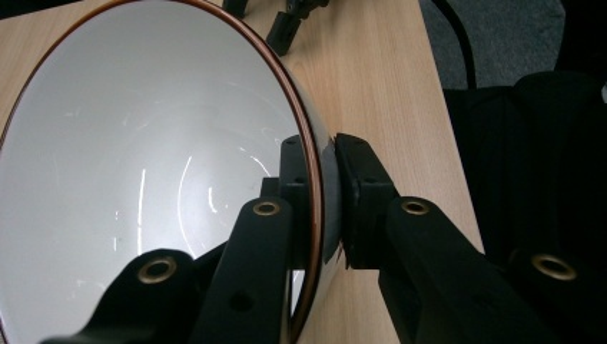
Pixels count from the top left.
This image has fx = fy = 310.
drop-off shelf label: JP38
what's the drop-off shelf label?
it's JP38
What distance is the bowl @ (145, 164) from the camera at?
Roughly 182 mm.
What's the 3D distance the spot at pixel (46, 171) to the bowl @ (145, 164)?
My estimate is 48 mm.
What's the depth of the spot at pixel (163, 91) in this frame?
The depth is 167 mm.
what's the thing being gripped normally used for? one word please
food
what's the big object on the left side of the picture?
it's a white bowl with a brown rim.
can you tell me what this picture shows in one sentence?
a black gripper is holding the rim of a white bowl with a brown edge over a light wooden table.
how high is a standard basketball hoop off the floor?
10 feet, about 3.05 m
